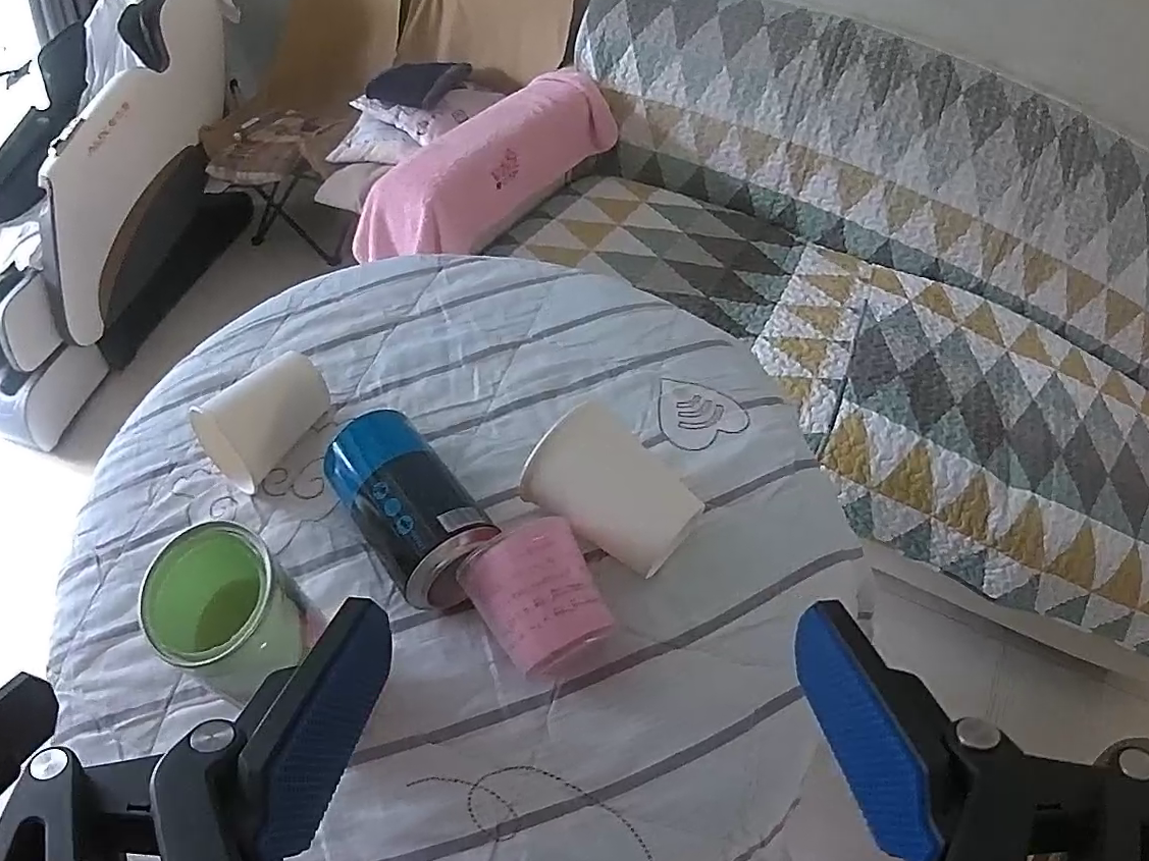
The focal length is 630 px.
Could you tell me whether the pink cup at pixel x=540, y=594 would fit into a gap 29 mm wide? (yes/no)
No.
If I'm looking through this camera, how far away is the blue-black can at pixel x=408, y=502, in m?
0.323 m.
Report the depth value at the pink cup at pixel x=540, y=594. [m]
0.298 m.
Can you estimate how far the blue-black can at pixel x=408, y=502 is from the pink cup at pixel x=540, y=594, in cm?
8.7 cm.
